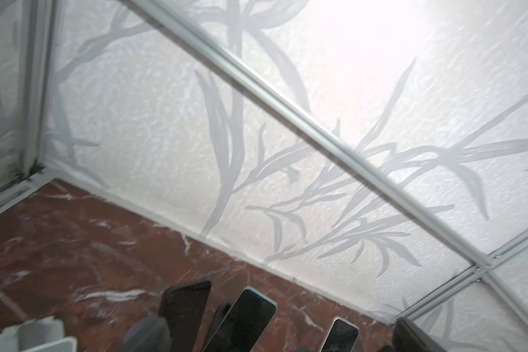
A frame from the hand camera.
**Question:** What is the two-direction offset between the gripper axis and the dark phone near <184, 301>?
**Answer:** You'd move 134 mm to the left and 175 mm down.

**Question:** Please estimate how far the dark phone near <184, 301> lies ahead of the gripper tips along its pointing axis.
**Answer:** 169 mm.

